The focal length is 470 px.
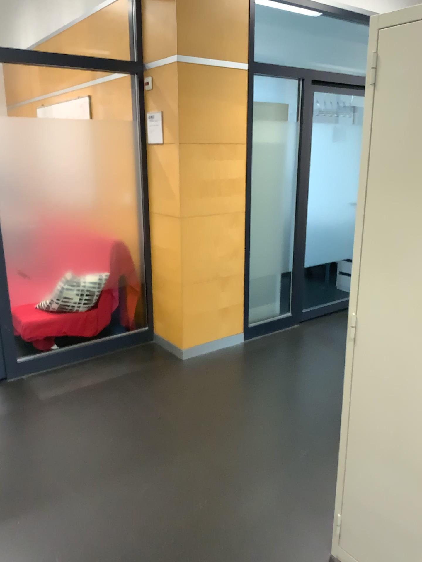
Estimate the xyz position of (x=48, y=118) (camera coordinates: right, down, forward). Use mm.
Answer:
(-1078, -1043, 3148)

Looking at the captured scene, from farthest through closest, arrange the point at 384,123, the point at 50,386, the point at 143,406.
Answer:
the point at 50,386 > the point at 143,406 > the point at 384,123

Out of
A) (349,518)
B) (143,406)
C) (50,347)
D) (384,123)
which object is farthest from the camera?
(50,347)

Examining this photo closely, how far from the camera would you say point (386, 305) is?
4.77 ft

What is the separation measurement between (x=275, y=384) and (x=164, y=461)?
104 cm

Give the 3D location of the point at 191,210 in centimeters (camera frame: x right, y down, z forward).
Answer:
(-13, -46, 336)

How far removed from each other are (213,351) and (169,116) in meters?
1.75

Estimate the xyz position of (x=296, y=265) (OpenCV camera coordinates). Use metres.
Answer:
(0.75, -0.08, 4.09)

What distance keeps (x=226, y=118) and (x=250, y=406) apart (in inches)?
78.0

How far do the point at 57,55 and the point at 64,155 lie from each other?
632 millimetres

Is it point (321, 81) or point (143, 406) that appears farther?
point (321, 81)

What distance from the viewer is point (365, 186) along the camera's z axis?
1444 mm

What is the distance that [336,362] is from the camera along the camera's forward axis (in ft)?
11.5

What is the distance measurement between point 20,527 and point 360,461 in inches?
55.6

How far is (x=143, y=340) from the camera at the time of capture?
3.87 m

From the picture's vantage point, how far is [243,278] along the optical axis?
377 centimetres

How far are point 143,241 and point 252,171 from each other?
40.2 inches

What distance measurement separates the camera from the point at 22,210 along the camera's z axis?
311cm

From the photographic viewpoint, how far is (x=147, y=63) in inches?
127

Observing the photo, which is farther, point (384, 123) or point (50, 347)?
point (50, 347)

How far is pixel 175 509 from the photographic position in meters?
2.05

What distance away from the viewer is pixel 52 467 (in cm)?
232

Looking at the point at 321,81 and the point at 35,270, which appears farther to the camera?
the point at 321,81
